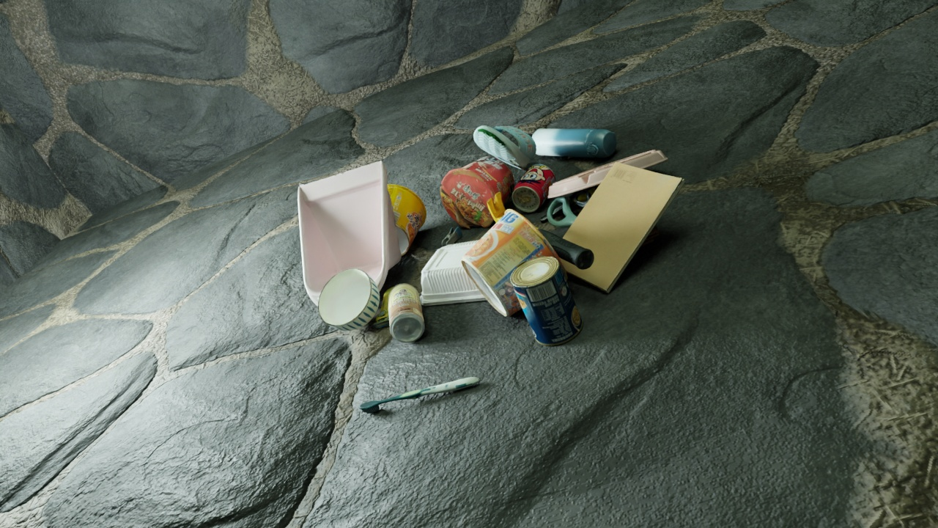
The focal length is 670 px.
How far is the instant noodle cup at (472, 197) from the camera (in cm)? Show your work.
Endpoints: (440, 184), (513, 183)
Real size ~ 15.4 cm
Size in pixels = sqrt((513 - 440)**2 + (184 - 183)**2) = 73 px
Depth = focal length * real size / size in pixels = 670 * 15.4 / 73 = 141.3 cm
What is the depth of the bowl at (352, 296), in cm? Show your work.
Endpoints: (318, 299), (380, 299)
Real size ~ 11.4 cm
Size in pixels = 380 - 318 = 62 px
Depth = focal length * real size / size in pixels = 670 * 11.4 / 62 = 123.2 cm
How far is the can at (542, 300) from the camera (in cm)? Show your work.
Endpoints: (531, 259), (563, 343)
Real size ~ 13.1 cm
Size in pixels = sqrt((563 - 531)**2 + (343 - 259)**2) = 90 px
Depth = focal length * real size / size in pixels = 670 * 13.1 / 90 = 97.5 cm
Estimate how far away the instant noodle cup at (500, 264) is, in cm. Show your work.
Endpoints: (540, 231), (481, 293)
Real size ~ 13.5 cm
Size in pixels = sqrt((540 - 481)**2 + (293 - 231)**2) = 86 px
Depth = focal length * real size / size in pixels = 670 * 13.5 / 86 = 105.2 cm
